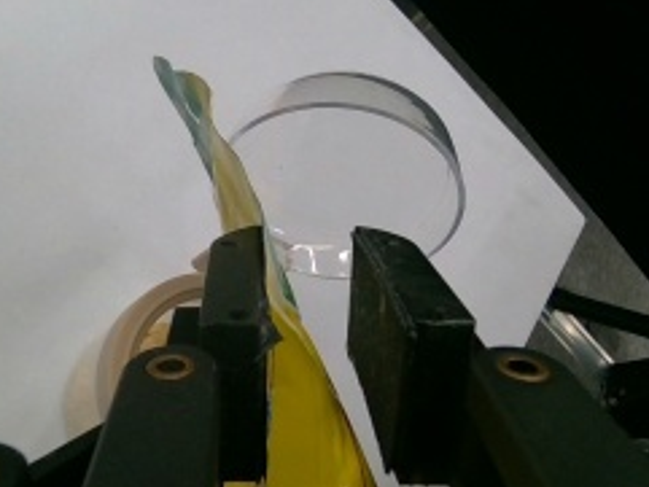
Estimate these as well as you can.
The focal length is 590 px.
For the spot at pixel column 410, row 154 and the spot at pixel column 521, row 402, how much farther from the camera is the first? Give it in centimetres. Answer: 10.9 centimeters
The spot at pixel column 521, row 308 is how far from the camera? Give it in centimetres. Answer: 43.9 centimeters
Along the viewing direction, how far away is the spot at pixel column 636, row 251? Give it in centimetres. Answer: 138.7 centimeters
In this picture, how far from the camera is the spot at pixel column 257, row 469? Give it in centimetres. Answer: 8.1 centimeters
